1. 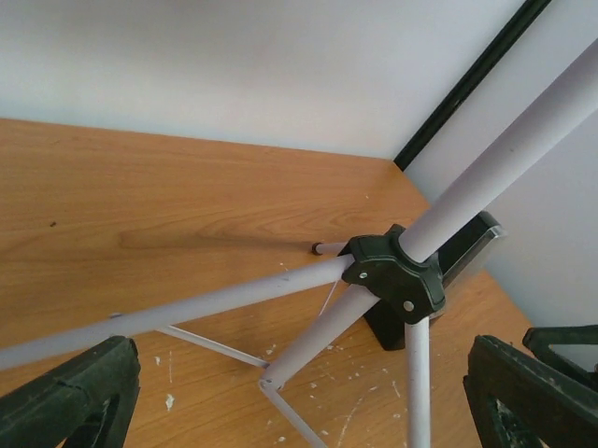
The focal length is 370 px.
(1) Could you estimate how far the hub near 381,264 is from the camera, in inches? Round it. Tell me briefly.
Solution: 8 inches from the camera.
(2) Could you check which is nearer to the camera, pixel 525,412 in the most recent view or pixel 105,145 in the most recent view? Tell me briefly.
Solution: Closer: pixel 525,412 in the most recent view
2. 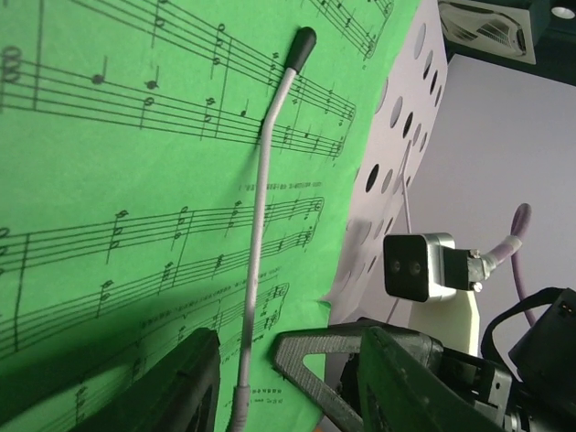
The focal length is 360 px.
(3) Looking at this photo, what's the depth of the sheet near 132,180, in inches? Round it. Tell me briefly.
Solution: The sheet near 132,180 sits about 3 inches away.
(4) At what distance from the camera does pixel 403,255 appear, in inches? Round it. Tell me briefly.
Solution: Estimated at 9 inches.
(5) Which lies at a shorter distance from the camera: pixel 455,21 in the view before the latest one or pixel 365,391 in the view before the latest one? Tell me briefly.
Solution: That would be pixel 365,391 in the view before the latest one.
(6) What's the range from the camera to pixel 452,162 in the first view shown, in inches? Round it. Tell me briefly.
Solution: I'd estimate 34 inches.
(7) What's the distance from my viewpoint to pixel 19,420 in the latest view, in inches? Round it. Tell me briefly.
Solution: Approximately 3 inches.
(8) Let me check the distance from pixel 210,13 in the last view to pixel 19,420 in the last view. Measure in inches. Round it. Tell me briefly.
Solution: It's about 4 inches.
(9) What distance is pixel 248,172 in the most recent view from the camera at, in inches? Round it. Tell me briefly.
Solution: Somewhere near 4 inches.
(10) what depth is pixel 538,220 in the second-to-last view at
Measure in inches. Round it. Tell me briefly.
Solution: The camera is 29 inches from pixel 538,220 in the second-to-last view.
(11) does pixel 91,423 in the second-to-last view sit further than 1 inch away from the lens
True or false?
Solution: true
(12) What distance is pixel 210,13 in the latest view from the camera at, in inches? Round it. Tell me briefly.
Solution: Roughly 3 inches from the viewpoint.
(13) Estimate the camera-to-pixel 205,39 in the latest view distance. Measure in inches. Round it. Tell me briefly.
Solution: 3 inches, roughly.
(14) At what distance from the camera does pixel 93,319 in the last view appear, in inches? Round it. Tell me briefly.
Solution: About 3 inches.
